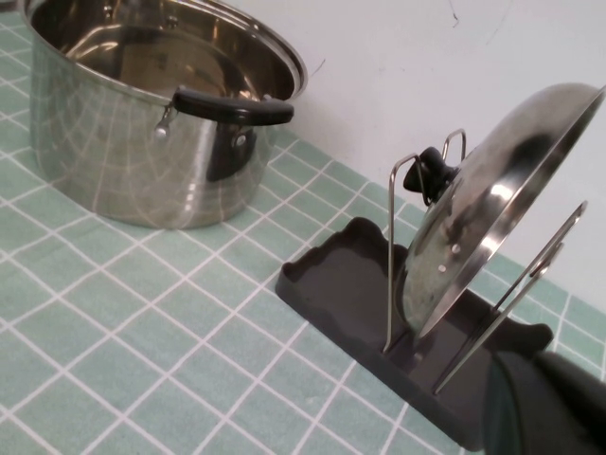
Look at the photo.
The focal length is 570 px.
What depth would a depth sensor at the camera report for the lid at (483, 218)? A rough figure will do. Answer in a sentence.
The lid at (483, 218) lies at roughly 13 in from the camera.
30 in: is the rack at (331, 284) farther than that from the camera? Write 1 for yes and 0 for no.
0
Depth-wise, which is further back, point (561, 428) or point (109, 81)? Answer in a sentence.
As for point (561, 428) and point (109, 81), the farther away is point (109, 81).
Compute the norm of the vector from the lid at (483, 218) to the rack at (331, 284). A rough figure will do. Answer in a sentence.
As the crow flies, the lid at (483, 218) to the rack at (331, 284) is 7 in.
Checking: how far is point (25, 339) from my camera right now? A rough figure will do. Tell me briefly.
By my estimate, point (25, 339) is 14 in from the camera.
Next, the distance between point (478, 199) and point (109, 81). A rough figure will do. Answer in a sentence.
The direct distance between point (478, 199) and point (109, 81) works out to 10 in.
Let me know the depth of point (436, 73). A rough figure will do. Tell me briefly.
Point (436, 73) appears at a camera distance of 22 in.
